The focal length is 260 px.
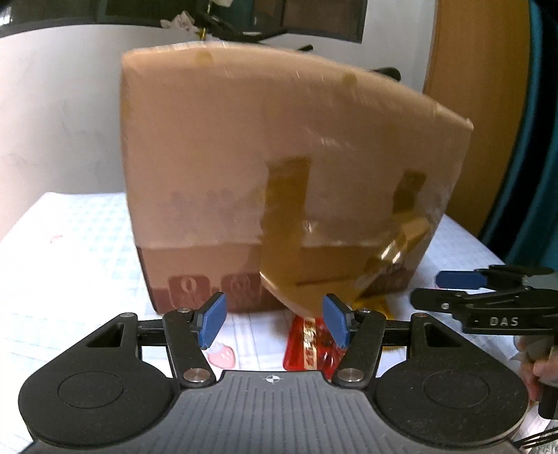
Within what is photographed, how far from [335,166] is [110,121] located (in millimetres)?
1115

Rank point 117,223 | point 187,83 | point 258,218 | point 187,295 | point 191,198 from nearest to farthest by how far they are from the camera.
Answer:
point 187,83 → point 191,198 → point 258,218 → point 187,295 → point 117,223

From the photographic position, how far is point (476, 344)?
217mm

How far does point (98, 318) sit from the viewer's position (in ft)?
0.654

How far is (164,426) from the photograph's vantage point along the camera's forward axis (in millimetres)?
39

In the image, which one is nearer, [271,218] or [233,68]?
[233,68]

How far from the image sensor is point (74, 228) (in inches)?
12.04

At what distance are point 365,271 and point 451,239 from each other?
339 mm

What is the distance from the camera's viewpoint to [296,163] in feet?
0.550

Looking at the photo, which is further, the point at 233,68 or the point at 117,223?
the point at 117,223

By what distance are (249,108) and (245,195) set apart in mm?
57

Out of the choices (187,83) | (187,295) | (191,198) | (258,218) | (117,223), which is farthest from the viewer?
(117,223)

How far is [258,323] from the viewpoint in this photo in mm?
235

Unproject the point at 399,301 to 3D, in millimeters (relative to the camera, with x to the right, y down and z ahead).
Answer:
(148, 82, 275)

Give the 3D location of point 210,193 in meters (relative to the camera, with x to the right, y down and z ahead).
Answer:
(-0.041, -0.024, 0.165)

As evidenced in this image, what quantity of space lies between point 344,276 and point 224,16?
1.630 metres

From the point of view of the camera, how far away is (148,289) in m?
0.197

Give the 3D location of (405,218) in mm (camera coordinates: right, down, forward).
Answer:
(117, -11, 212)

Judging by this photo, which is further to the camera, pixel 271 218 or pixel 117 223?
pixel 117 223

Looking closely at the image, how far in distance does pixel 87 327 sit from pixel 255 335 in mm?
163

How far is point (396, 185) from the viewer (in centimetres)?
19.8

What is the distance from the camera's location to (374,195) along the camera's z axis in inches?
7.77

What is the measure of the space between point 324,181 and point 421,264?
26.2cm
